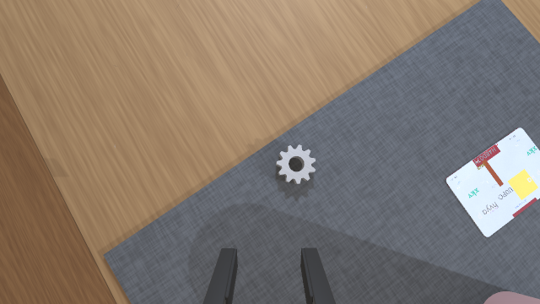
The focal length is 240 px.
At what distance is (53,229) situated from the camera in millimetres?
814

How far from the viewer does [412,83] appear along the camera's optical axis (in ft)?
0.69

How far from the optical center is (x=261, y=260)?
0.593 feet

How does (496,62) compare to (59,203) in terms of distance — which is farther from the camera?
(59,203)

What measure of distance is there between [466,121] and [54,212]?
110.9 cm

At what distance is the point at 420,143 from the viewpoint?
0.663 ft

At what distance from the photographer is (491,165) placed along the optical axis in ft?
0.66

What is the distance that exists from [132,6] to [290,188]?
0.21 m

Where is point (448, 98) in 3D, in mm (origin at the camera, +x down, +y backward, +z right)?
(-46, -210, 153)

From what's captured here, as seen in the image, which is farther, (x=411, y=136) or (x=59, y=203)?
(x=59, y=203)

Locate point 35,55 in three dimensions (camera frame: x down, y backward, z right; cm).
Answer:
(-7.9, -20.1, -19.3)

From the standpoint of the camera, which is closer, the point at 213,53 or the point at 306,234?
the point at 306,234

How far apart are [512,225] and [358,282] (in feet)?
0.44

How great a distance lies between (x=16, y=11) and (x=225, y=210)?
0.24 meters

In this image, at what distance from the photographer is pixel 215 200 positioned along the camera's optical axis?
18.6 centimetres

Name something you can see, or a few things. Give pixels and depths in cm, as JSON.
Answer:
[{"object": "card", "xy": [499, 181], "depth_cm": 19.9}, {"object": "gear", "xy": [301, 158], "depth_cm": 18.6}]

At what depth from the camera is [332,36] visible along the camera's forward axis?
0.713 ft

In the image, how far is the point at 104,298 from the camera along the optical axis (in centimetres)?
78.8
